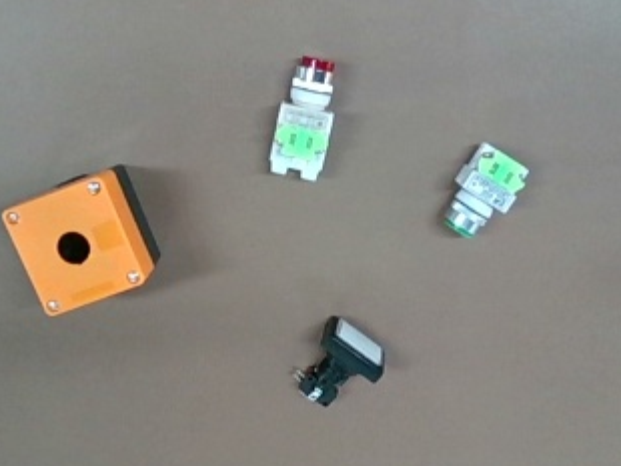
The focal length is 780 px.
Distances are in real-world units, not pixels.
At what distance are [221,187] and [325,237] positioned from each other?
84 millimetres

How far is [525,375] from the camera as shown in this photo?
0.601 meters

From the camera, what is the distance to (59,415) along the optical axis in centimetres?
60.5

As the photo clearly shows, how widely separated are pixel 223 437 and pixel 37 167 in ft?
0.819

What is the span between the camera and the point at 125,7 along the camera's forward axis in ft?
1.749

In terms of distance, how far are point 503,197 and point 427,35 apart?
0.411 ft

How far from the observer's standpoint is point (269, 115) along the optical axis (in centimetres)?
55.2

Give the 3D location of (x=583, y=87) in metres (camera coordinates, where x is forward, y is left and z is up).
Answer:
(0.550, -0.195, 0.105)

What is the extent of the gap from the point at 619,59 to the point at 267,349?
33.3 cm

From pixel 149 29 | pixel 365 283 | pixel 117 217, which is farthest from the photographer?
pixel 365 283

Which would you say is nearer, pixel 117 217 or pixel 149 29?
pixel 117 217

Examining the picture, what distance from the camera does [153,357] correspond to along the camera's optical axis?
0.594m

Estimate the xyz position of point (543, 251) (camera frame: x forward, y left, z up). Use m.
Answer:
(0.578, -0.174, -0.013)

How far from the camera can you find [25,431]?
1.993 feet

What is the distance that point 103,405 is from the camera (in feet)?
1.979

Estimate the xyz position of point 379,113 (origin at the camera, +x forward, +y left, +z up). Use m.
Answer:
(0.552, -0.049, 0.086)

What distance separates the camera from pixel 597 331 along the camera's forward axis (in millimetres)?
594

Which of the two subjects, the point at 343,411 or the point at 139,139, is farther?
the point at 343,411

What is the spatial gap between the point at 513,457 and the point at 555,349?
9.5 centimetres

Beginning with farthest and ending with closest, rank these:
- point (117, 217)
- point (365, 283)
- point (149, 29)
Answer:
1. point (365, 283)
2. point (149, 29)
3. point (117, 217)

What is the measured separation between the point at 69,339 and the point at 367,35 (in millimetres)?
316

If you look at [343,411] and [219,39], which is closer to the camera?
[219,39]

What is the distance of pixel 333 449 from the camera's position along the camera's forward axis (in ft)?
2.014
